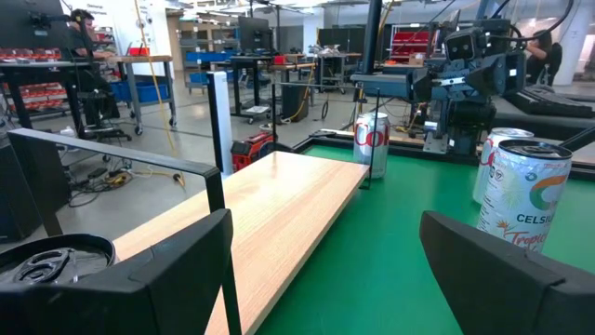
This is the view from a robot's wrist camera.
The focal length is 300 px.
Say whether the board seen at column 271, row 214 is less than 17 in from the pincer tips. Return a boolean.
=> true
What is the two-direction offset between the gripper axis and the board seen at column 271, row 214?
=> left by 1.9 in, then down by 5.1 in
